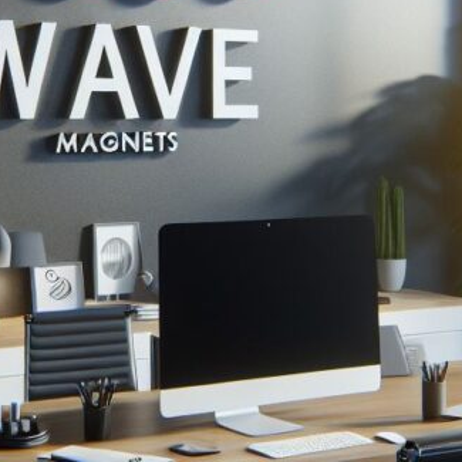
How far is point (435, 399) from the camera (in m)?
3.434
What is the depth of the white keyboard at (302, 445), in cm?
307.8
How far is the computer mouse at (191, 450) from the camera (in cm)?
302.7
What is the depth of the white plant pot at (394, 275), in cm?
617.2
